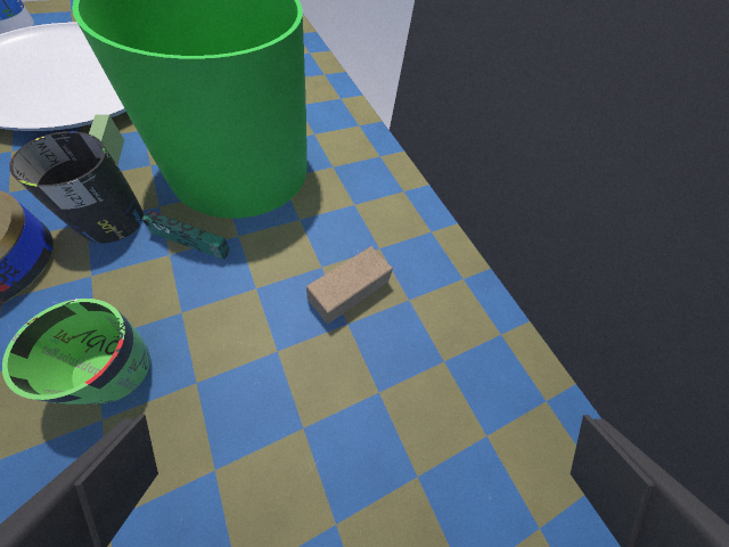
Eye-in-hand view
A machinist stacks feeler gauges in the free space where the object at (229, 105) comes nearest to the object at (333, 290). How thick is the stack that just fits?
Around 0.085 metres
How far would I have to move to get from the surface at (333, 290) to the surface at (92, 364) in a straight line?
Around 0.149 metres
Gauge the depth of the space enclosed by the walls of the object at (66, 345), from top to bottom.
Around 0.039 metres
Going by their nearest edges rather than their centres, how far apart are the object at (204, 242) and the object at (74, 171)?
Around 0.011 metres
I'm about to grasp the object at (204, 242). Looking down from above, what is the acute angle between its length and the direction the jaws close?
Around 19 degrees
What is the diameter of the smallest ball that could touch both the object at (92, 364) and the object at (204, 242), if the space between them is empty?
Around 0.069 metres
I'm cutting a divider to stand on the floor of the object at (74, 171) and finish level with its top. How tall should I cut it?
Around 0.056 metres
